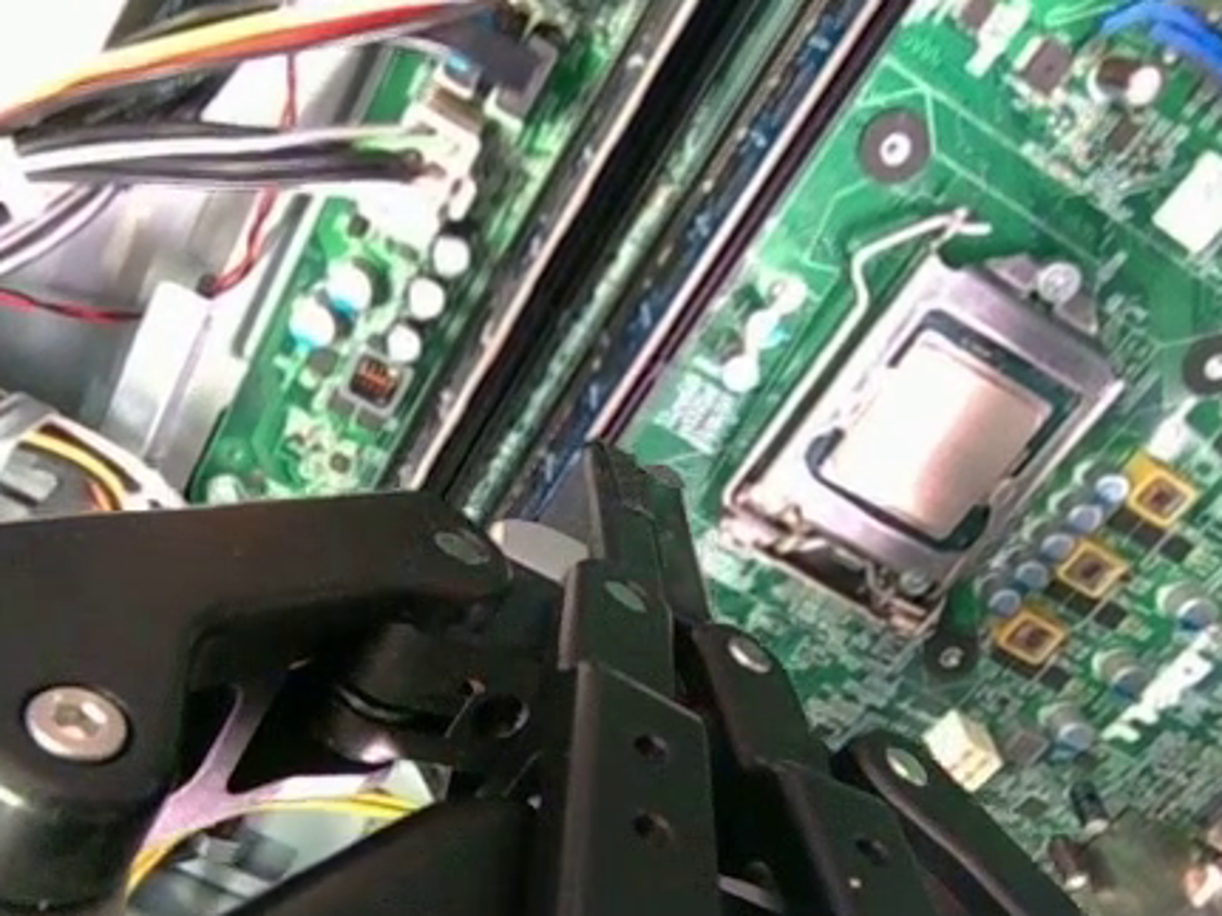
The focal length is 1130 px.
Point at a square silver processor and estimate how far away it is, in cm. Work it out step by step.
Position in the image: (914, 446)
Edges: (806, 577), (1034, 298)
Span in the image = √((1034 - 806)² + (577 - 298)²) = 360 px
Actual span ≈ 6.6 cm
Depth = focal length × actual span / span in the image = 1130 × 6.6 / 360 = 20.7 cm
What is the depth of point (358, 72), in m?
0.19
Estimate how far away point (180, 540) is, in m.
0.10
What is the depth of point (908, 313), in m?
0.20
